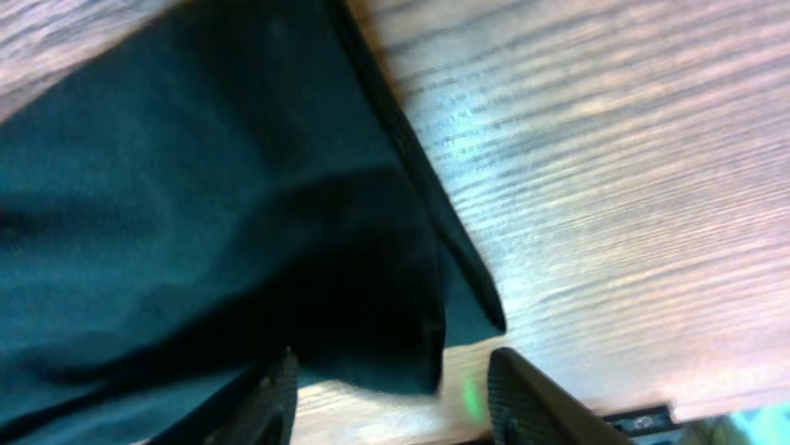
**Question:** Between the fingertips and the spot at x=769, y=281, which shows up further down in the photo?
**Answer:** In the photo, the fingertips appear further down.

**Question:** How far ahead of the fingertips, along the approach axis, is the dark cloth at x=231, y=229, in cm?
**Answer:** 4.3 cm more.

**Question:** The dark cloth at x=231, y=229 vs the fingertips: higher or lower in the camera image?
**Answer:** The dark cloth at x=231, y=229 is higher in the camera image.

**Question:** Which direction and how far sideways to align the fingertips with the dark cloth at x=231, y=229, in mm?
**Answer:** Best guess: 51 mm left.

